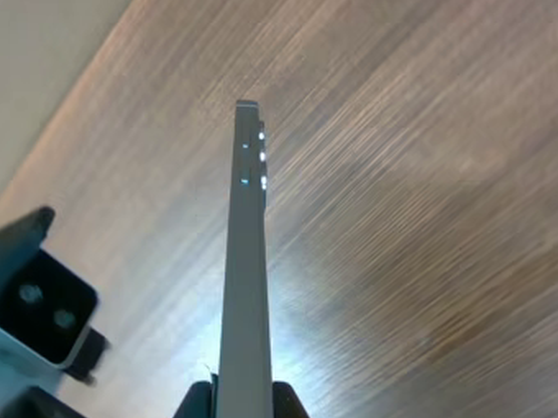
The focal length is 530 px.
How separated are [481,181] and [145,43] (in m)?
0.31

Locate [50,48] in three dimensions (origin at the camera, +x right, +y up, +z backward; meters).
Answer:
(-0.210, 0.147, -0.473)

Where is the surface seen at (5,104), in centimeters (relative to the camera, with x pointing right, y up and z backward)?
(-26.3, 10.1, -49.4)

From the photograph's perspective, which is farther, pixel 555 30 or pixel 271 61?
pixel 271 61

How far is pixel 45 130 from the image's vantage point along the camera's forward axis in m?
0.54

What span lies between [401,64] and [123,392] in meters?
0.34

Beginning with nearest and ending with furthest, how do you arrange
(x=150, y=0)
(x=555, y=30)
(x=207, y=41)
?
(x=555, y=30) → (x=207, y=41) → (x=150, y=0)

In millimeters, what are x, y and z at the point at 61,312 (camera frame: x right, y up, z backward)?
(-94, -45, -224)

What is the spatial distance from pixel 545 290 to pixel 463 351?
53 millimetres

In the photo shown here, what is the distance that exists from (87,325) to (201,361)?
0.18 meters

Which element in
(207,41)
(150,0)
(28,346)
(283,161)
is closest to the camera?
(28,346)

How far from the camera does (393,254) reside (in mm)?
321

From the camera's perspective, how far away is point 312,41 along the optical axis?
366mm

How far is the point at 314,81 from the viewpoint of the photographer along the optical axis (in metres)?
0.36

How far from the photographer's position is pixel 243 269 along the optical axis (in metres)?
0.11

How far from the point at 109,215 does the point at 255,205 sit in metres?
0.37

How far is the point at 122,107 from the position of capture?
1.556ft

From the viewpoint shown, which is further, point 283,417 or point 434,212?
point 434,212

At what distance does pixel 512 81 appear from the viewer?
0.29 metres

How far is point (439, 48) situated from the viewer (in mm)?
316

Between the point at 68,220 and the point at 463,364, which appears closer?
the point at 463,364

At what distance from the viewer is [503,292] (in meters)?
0.28

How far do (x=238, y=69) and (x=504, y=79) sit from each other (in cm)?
18.8
